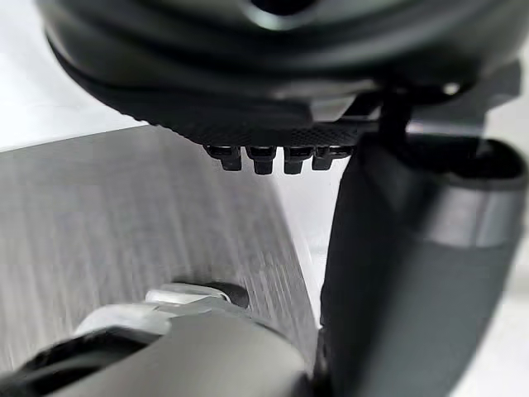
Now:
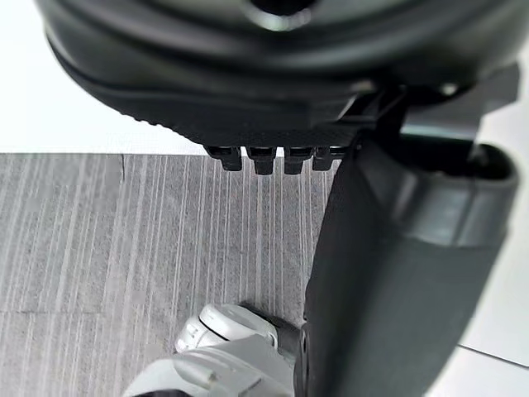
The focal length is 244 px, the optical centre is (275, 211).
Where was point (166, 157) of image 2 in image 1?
[25, 146]
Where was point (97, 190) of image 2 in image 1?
out of view
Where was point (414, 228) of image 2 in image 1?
on the gripper
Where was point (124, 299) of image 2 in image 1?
[25, 316]
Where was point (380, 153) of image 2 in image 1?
on the gripper
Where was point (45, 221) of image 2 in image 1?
out of view
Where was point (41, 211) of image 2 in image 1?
out of view
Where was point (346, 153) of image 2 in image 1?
on the gripper
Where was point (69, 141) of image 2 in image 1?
out of view
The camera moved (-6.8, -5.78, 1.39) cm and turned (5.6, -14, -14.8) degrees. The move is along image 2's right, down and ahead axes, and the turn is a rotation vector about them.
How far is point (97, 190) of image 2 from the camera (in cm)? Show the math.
Same point in image 1: out of view, so can't triangulate
Depth ≈ 58.2 cm
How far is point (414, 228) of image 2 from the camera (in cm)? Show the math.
Same point in image 1: it moves with the camera, so can't triangulate
Depth ≈ 4.1 cm
